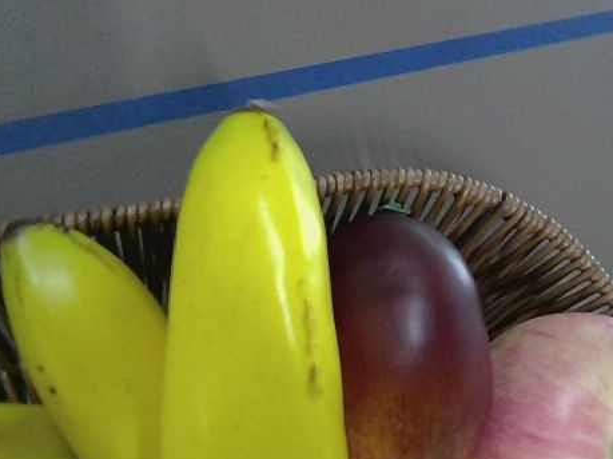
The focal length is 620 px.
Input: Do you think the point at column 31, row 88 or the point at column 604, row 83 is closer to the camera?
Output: point at column 31, row 88
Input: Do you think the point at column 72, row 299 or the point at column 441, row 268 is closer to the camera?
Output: point at column 72, row 299
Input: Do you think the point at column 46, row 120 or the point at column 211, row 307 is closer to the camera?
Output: point at column 211, row 307
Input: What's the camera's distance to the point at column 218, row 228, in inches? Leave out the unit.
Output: 5.4
